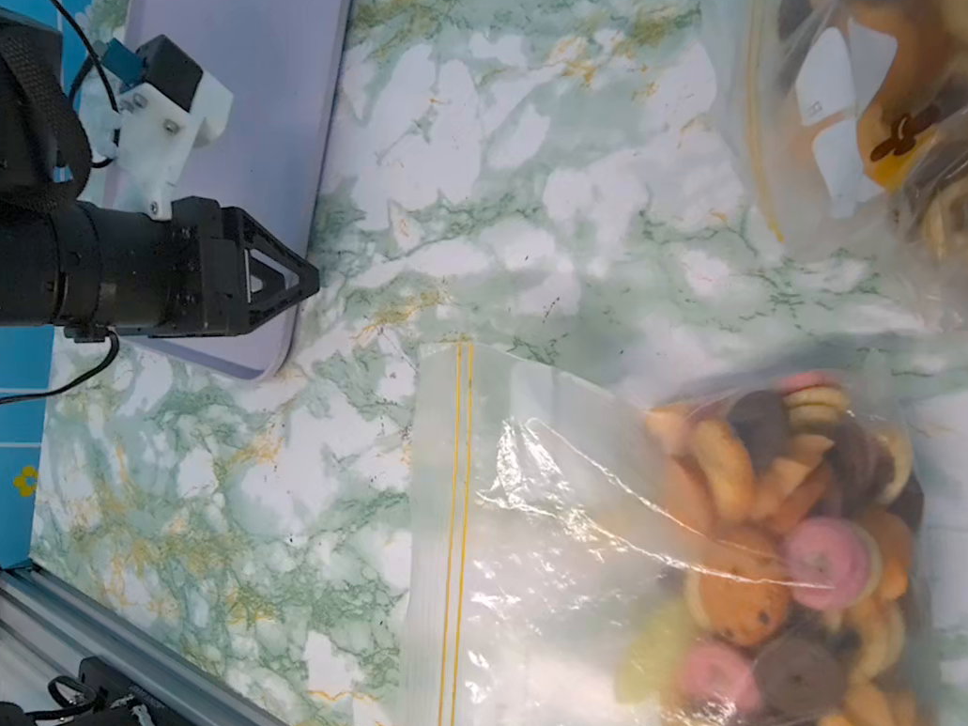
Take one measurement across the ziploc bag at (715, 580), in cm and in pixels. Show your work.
Real size ~ 23.7 cm
Endpoints: (412, 564), (922, 592)
Apparent size = sqrt((922 - 412)**2 + (592 - 564)**2) = 511 px
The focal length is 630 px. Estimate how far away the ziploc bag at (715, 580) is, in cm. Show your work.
Distance from the camera = focal length * real size / apparent size = 630 * 23.7 / 511 = 29.2 cm
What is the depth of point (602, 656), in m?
0.304
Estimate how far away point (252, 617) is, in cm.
44.0
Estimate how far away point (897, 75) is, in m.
0.221
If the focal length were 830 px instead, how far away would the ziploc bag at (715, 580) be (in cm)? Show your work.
Distance from the camera = focal length * real size / apparent size = 830 * 23.7 / 511 = 38.5 cm
